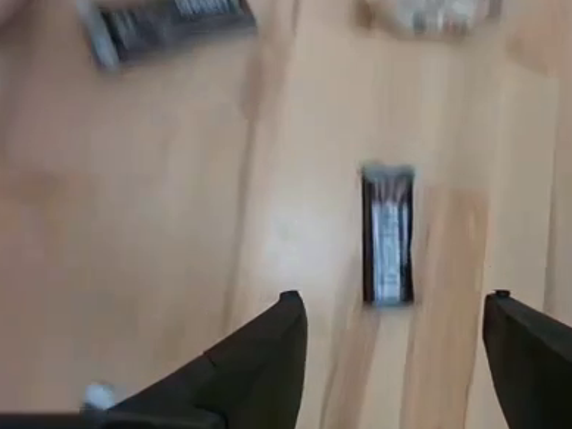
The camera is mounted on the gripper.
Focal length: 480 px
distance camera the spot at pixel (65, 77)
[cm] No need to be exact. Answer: 25
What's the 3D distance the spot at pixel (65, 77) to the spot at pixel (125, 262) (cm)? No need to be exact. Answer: 9
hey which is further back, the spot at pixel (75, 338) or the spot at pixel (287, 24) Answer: spot at pixel (287, 24)
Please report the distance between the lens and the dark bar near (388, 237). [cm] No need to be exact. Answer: 26
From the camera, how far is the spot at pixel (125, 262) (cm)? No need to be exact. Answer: 24
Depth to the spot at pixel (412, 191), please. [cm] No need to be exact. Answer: 27
